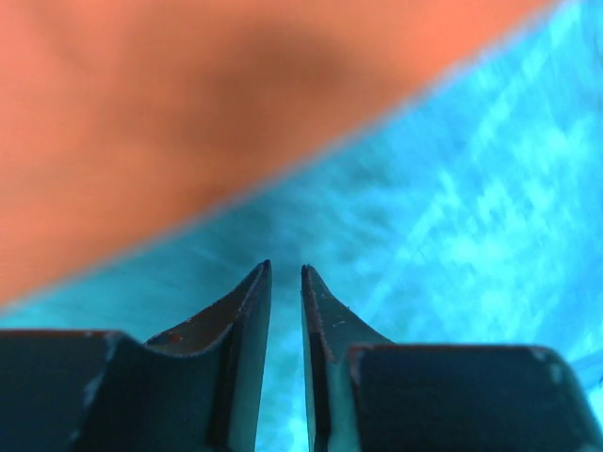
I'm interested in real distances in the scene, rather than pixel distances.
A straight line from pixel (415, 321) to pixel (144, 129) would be 0.19 m long.
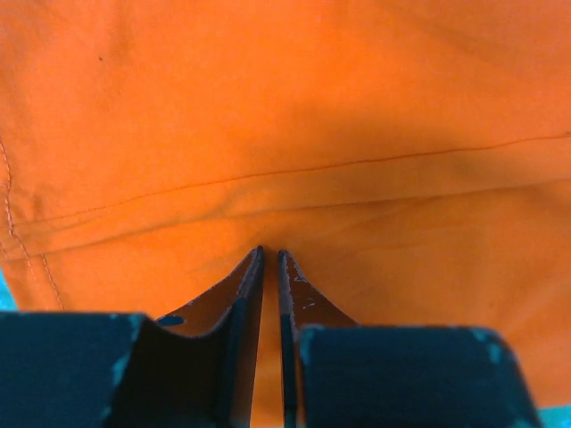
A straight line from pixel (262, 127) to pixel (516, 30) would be 0.10 m long.
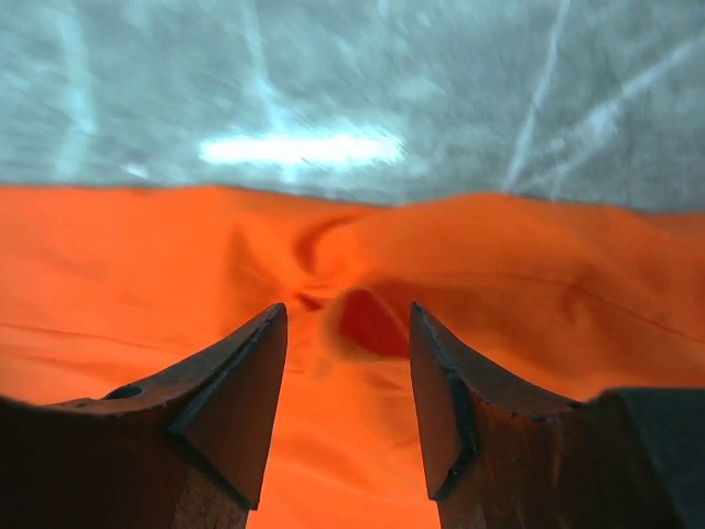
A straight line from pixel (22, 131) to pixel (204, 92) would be 0.13 m long.
